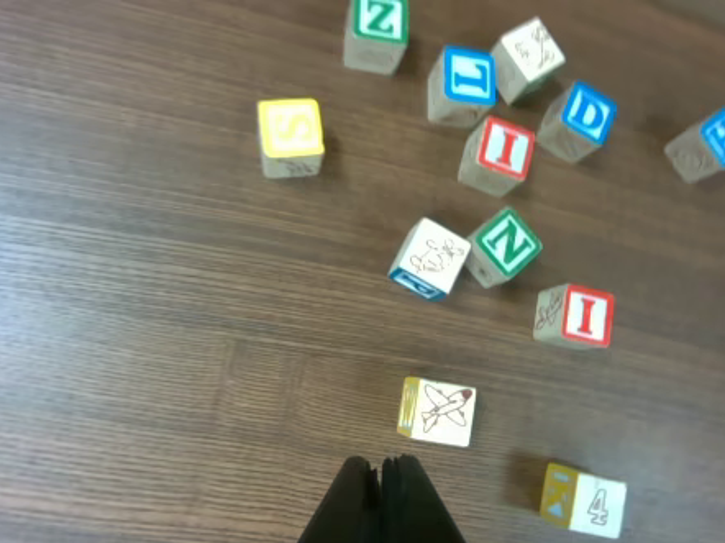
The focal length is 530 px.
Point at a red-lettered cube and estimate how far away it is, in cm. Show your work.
Pixel: (574, 309)
Edge pixels: (536, 310), (611, 322)
Size in the image = √((611 − 536)² + (322 − 310)²) = 76 px
Real size ≈ 4.1 cm
Distance from the camera = focal length × real size ÷ size in the image = 530 × 4.1 ÷ 76 = 28.6 cm
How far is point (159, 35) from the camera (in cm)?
29.3
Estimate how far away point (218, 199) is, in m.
0.286
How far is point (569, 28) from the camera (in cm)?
36.0
